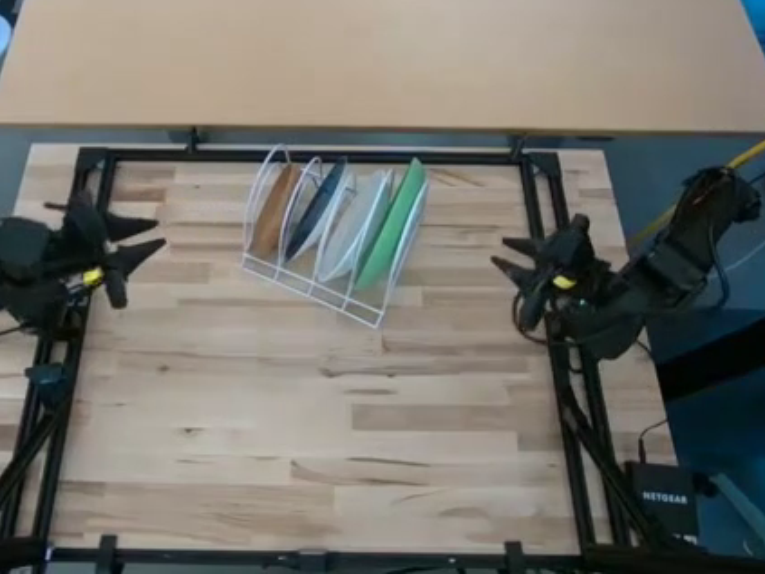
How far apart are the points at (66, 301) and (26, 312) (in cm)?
6.4
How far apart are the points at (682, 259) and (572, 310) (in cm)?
26.3
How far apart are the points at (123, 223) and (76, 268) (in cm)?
9.1
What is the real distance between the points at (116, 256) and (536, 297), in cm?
56.0
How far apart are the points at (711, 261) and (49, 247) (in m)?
0.823
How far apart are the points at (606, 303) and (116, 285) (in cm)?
61.2
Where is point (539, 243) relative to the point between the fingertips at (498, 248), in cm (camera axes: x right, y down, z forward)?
4.9, -0.8, -3.1
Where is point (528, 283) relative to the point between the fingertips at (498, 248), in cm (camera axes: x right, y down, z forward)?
2.0, 4.6, -6.7
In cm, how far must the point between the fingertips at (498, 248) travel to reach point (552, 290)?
9.9
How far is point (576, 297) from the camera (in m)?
0.762
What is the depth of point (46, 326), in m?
0.918
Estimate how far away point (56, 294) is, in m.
0.932
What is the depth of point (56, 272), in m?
0.755
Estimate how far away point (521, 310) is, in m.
0.751
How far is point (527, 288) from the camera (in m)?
0.779
